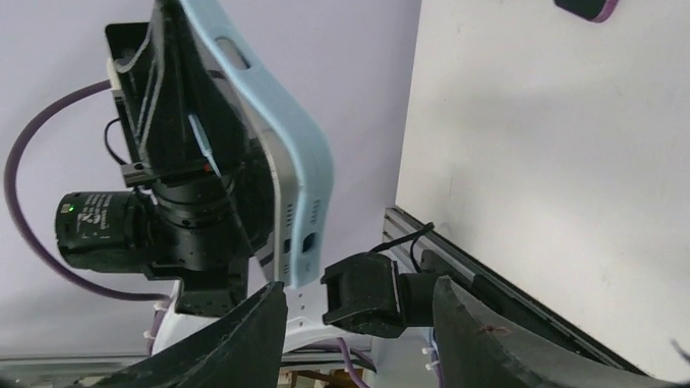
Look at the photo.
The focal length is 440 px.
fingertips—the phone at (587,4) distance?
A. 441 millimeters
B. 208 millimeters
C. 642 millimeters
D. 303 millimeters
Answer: D
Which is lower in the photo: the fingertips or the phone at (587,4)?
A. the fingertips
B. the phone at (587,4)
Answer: A
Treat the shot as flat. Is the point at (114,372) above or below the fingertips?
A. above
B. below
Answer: B
